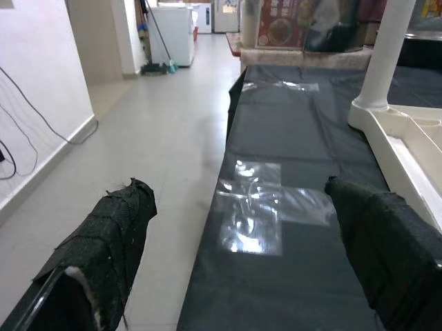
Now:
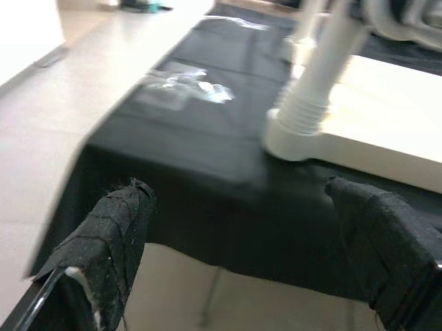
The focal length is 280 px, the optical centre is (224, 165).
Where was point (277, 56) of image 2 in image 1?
[349, 124]
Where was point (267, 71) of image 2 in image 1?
[352, 151]
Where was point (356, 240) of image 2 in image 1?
on the gripper
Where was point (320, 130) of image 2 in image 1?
out of view
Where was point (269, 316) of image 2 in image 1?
out of view
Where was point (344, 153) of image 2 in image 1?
out of view
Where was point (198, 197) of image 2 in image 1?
out of view
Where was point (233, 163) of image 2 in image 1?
out of view
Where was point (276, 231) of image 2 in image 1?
out of view
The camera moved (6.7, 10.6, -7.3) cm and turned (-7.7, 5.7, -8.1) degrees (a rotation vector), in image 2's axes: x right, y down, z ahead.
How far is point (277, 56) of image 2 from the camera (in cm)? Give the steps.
Match in image 1: (349, 124)
Lens distortion: small
Without the rotation = (349, 124) rotated by (7.7, -5.7, 8.1) degrees = (327, 103)
Parallax in x = 327 - 277 = 50 px
Pixels from centre = 327 - 224 = 103 px
Depth = (focal length * move right - pixels from centre * move ahead) / parallax = (280 * 6.7 - 103 * (-7.3)) / 50 = (1876 - (-751.9)) / 50 = 2627.9 / 50 = 52.6 cm
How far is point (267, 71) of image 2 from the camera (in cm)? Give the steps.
Match in image 1: (352, 151)
Lens distortion: small
Without the rotation = (352, 151) rotated by (7.7, -5.7, 8.1) degrees = (324, 130)
Parallax in y = 130 - 71 = 59 px
Pixels from centre = 130 - 165 = -35 px
Depth = (focal length * move down - pixels from centre * move ahead) / parallax = (280 * 10.6 - (-35) * (-7.3)) / 59 = (2968 - 255.5) / 59 = 2712.5 / 59 = 46.0 cm
